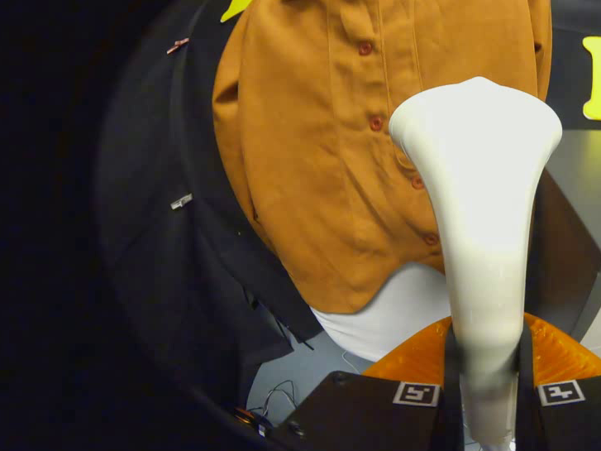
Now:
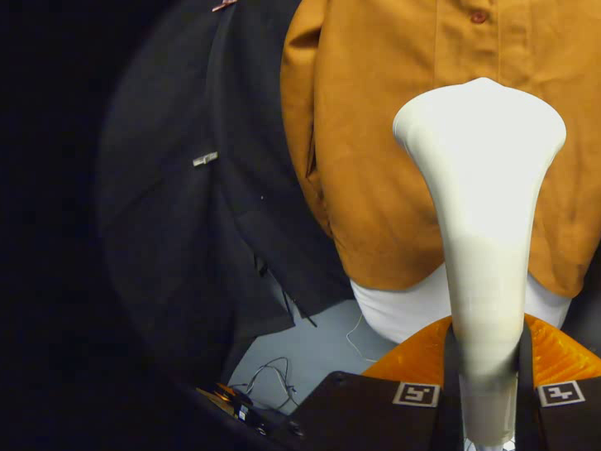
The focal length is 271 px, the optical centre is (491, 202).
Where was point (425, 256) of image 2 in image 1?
[365, 281]
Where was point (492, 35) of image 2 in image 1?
[379, 65]
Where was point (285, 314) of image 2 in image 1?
[283, 341]
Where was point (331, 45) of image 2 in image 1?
[246, 98]
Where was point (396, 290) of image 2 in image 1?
[350, 313]
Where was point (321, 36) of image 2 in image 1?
[239, 90]
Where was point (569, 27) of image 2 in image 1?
[457, 38]
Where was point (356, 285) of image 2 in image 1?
[316, 311]
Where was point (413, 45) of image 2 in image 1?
[312, 88]
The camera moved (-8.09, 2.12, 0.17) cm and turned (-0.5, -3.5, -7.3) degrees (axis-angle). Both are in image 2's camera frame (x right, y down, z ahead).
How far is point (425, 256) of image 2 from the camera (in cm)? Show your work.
Match in image 1: (365, 281)
Lens distortion: too large to triangulate
Estimated depth ≈ 32.7 cm
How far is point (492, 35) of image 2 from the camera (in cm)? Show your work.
Match in image 1: (379, 65)
Lens distortion: too large to triangulate
Estimated depth ≈ 23.2 cm
